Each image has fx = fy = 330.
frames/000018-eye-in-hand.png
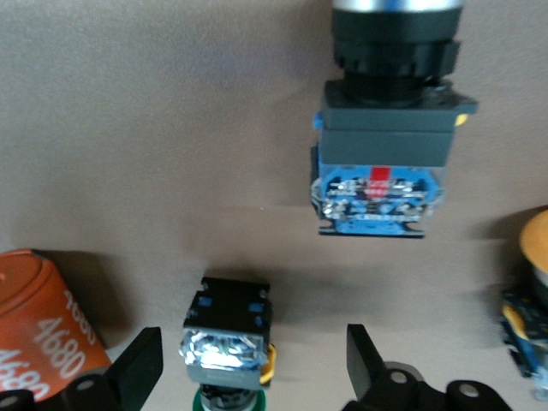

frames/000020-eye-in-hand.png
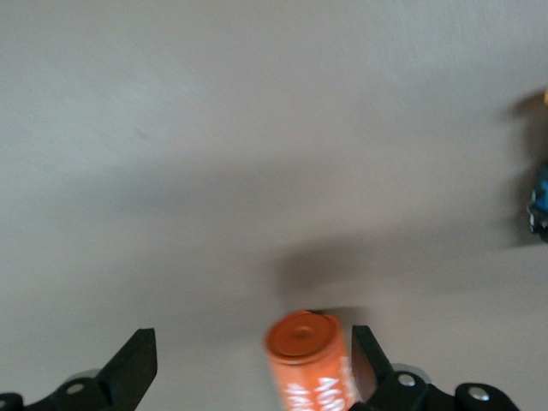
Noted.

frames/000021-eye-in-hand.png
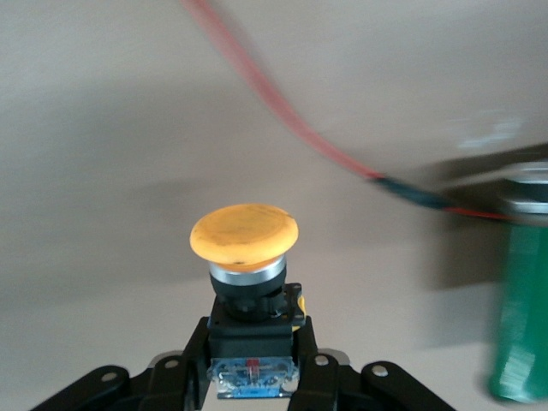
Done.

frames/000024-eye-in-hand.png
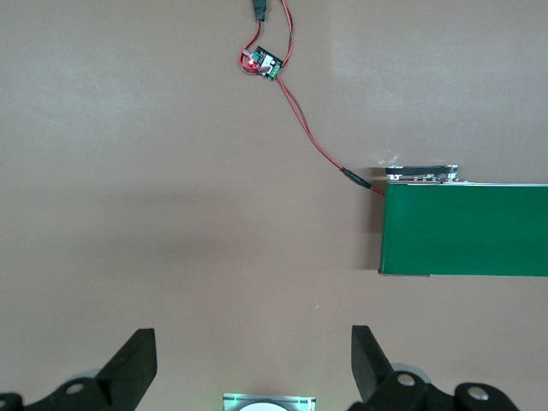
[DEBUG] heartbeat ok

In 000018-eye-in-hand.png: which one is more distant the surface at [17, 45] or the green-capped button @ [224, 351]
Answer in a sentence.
The green-capped button @ [224, 351] is the more distant one.
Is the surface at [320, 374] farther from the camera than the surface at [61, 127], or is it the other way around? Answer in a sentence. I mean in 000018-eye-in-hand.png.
It would be the surface at [320, 374].
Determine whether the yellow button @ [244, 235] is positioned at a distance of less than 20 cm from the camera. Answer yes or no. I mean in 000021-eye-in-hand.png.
Yes.
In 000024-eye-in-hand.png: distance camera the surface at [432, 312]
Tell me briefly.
63.0 cm from the camera.
